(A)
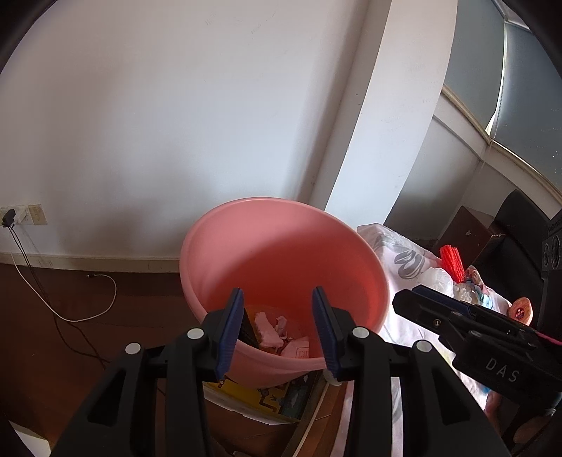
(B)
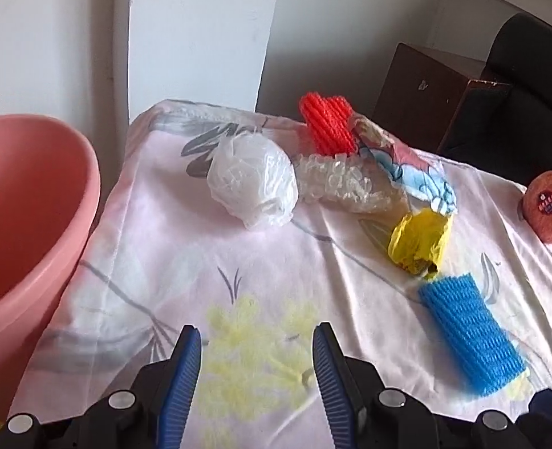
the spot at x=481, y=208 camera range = 31.9 cm
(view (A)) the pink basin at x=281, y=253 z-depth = 34.5 cm
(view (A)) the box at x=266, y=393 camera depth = 29.5 cm
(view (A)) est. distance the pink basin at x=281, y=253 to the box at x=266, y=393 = 24.1 cm
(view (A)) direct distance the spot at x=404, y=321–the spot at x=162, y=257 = 75.9 cm
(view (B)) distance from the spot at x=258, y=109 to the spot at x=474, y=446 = 106.2 cm
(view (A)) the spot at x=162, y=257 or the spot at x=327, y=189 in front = the spot at x=327, y=189
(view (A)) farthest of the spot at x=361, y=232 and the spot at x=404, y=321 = the spot at x=361, y=232
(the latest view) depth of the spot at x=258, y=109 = 103.9 cm
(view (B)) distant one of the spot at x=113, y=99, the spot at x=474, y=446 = the spot at x=113, y=99
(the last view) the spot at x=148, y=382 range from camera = 8.5 cm
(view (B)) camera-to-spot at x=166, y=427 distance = 7.0 cm
